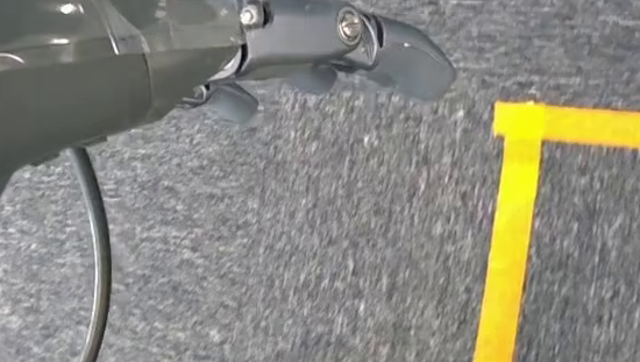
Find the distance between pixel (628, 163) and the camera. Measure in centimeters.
61.6 centimeters

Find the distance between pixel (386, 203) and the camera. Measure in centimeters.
65.2 centimeters

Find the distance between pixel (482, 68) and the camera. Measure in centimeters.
66.8 centimeters

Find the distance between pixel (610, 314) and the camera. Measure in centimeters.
58.5 centimeters

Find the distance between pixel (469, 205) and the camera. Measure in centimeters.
63.5 centimeters

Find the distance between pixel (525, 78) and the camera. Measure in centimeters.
65.7 centimeters

